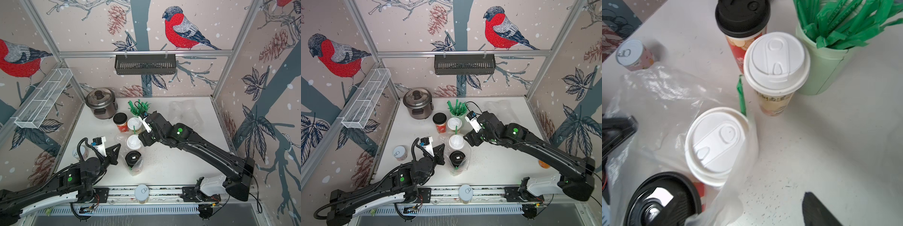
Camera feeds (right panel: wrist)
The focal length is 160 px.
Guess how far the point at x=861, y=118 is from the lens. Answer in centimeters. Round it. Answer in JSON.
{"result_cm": 36}
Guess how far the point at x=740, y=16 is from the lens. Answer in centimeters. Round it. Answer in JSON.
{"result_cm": 23}
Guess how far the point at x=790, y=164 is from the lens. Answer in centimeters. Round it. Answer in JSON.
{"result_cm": 35}
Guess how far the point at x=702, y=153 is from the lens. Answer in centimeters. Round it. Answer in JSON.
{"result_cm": 18}
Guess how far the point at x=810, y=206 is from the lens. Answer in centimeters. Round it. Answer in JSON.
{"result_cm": 9}
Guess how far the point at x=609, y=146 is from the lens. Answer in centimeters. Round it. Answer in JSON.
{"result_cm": 16}
